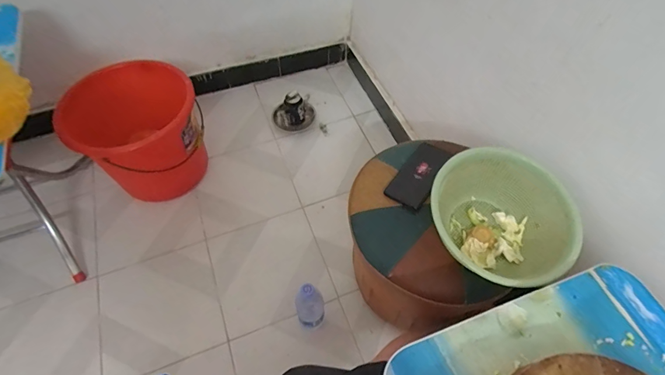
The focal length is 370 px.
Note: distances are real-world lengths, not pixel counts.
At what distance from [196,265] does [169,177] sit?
0.851ft

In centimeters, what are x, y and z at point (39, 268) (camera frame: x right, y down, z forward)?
(-77.5, 21.4, 97.8)

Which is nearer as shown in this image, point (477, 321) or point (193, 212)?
point (477, 321)

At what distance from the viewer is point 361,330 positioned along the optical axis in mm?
930

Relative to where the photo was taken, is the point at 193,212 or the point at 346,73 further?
the point at 346,73

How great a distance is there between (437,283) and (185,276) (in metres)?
0.702

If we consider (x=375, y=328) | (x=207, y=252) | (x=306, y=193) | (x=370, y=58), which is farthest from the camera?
(x=370, y=58)

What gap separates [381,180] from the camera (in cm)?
74.0

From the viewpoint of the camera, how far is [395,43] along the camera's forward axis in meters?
1.252

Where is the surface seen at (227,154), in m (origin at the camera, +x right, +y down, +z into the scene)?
(-0.367, -0.115, 1.286)

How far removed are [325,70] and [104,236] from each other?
37.96 inches

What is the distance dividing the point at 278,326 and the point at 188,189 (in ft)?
1.683

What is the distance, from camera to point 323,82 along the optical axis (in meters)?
1.426

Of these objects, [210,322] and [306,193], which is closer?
[210,322]

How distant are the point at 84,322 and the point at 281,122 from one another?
0.821 m

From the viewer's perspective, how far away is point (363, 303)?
38.05 inches

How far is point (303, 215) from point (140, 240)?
1.561 ft

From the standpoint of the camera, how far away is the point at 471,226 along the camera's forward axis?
0.671 m

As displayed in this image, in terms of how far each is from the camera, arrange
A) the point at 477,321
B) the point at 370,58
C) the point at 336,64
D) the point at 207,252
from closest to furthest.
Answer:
the point at 477,321
the point at 207,252
the point at 370,58
the point at 336,64

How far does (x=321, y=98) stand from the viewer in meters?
1.384

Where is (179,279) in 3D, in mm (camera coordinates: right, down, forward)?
(-421, 253, 1016)

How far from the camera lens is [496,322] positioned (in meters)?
0.483

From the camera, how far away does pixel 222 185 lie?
117.6cm
